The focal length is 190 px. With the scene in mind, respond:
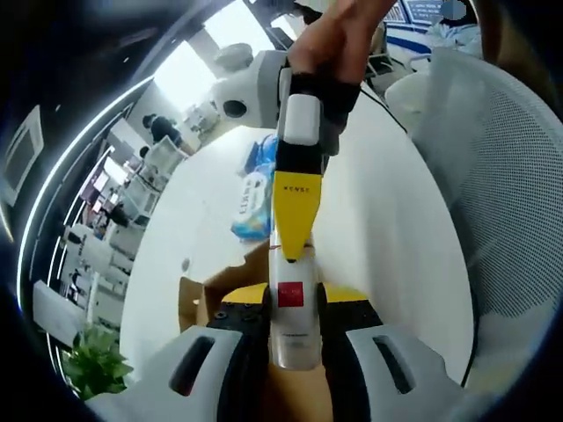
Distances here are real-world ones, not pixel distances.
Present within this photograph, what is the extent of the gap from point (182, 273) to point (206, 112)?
479.3 centimetres

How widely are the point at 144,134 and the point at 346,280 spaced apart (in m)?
7.045

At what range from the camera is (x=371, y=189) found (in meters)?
0.304

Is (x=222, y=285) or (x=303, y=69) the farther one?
(x=222, y=285)

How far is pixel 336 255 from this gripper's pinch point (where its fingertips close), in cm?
16.7

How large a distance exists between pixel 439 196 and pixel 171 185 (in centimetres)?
113.7

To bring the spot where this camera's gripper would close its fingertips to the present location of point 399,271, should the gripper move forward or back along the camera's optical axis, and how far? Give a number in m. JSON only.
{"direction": "forward", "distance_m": 0.085}

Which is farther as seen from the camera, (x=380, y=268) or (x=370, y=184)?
(x=370, y=184)

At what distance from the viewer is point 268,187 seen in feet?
1.103

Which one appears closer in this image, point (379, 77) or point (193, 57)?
point (379, 77)

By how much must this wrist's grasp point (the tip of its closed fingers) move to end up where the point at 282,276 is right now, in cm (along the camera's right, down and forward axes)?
(-0.1, -0.8, -2.0)

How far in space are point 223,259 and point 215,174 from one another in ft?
1.246

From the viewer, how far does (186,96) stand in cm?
412.9

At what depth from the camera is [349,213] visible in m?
0.302

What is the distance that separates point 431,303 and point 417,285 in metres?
0.035

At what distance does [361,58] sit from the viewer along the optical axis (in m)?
0.124

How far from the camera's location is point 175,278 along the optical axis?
0.429 metres

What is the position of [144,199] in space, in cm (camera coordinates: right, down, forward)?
(-214.7, -7.2, 215.2)

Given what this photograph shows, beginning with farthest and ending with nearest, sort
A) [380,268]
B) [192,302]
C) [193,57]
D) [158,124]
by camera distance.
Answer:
1. [193,57]
2. [158,124]
3. [192,302]
4. [380,268]

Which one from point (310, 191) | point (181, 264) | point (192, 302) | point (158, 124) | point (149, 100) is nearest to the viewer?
point (310, 191)

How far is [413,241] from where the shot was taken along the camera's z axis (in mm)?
221

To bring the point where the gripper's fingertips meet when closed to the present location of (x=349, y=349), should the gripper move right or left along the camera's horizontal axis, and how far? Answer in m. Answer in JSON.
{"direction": "right", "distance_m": 0.024}

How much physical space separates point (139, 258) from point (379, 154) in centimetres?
102.9

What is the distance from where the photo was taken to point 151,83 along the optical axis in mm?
3544

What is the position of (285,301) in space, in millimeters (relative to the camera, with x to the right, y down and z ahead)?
(-2, 56, 95)

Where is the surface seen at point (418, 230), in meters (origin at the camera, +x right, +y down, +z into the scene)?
(0.189, 0.039, 0.224)

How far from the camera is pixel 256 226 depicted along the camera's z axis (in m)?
0.318
